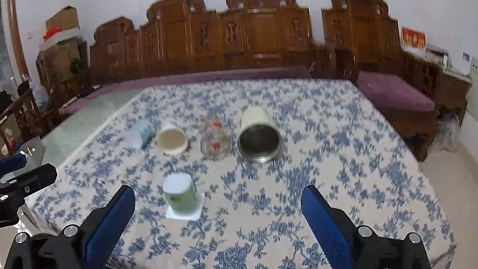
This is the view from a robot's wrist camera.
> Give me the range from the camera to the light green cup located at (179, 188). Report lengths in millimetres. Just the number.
307
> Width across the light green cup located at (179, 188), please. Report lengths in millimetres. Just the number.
51
